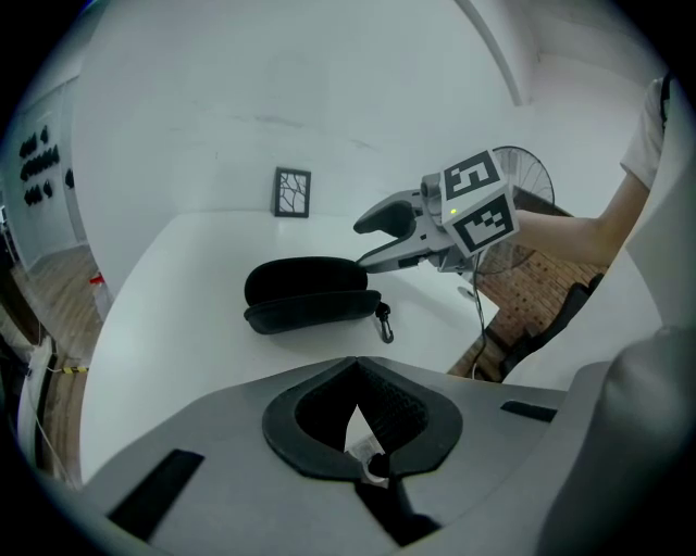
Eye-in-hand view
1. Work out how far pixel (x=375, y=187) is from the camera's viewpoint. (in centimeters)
62.7 centimeters
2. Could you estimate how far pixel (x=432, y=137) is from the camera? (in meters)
0.596 meters
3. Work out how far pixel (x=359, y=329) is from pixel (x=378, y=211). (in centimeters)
16.8 centimeters
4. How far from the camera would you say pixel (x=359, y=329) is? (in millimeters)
220 millimeters
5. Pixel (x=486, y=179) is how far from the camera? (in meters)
0.101 meters
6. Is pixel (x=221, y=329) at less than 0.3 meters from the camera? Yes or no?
yes
